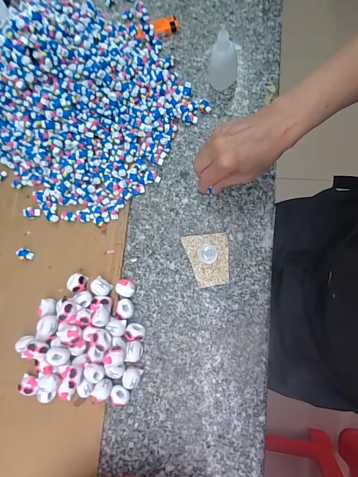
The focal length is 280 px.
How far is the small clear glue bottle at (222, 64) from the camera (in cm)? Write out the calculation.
Opposite edges: (225, 30), (220, 91)
Real size ~ 8.8 cm
Size in pixels = sqrt((225 - 220)**2 + (91 - 30)**2) = 61 px
Distance from the camera = focal length * real size / size in pixels = 280 * 8.8 / 61 = 40.4 cm
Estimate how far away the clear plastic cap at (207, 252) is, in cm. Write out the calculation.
Opposite edges: (208, 243), (208, 264)
Real size ~ 2.9 cm
Size in pixels = 264 - 243 = 21 px
Distance from the camera = focal length * real size / size in pixels = 280 * 2.9 / 21 = 38.7 cm
